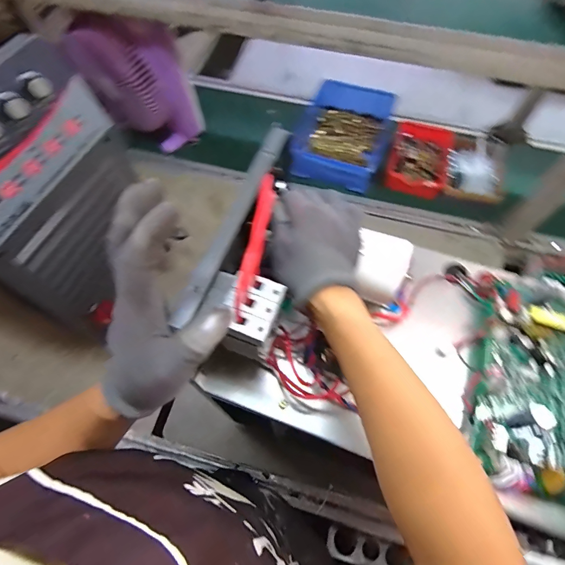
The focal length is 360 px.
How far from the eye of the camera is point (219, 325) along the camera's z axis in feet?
0.770

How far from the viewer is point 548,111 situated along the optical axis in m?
0.907

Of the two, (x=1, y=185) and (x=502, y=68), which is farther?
(x=502, y=68)

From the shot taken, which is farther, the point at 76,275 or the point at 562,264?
the point at 562,264

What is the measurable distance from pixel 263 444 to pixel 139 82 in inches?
33.01

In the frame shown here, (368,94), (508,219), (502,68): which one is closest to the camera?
(502,68)

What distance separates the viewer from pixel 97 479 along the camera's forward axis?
0.256 meters

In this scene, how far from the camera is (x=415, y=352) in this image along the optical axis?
40.6 centimetres

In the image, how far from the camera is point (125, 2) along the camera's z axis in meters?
0.606

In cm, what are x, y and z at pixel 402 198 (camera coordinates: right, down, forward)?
(29.2, -20.4, 87.7)

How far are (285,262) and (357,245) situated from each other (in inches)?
3.40

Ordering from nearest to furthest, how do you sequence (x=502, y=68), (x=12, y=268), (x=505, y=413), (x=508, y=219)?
(x=505, y=413) → (x=12, y=268) → (x=502, y=68) → (x=508, y=219)

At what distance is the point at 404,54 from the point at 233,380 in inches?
22.83

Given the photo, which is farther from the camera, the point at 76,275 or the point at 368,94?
the point at 368,94

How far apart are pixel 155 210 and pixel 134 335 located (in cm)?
8.4

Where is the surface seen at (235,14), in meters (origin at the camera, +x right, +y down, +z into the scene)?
(-0.077, -0.441, 0.593)

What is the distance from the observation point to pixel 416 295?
43.0 centimetres

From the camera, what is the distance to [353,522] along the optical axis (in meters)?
0.599

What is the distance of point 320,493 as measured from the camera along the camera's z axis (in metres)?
0.620

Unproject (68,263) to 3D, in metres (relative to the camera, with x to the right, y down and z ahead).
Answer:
(-0.328, -0.029, 0.554)

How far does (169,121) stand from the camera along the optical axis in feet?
3.055

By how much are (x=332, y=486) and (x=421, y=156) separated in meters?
0.789

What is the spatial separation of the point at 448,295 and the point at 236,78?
106.0 centimetres
